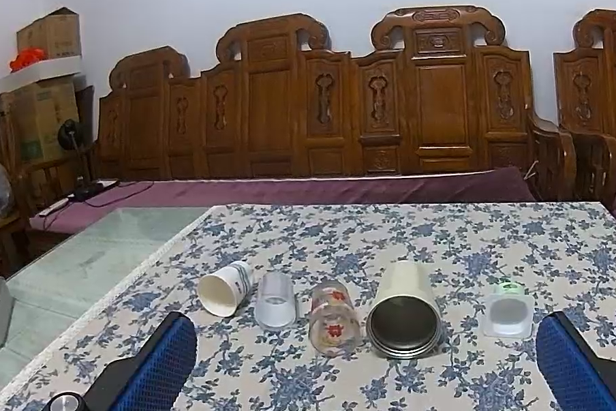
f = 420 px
Turn this picture through a full turn: is the cream steel tumbler @ (405, 309) then on the left or right of it? Answer in JSON. Answer: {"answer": "right"}
Which way would you flick the cream steel tumbler @ (405, 309), left or right from the camera's view, to widen its gap to the white paper cup @ (226, 287)? Answer in JSON. Answer: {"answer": "right"}
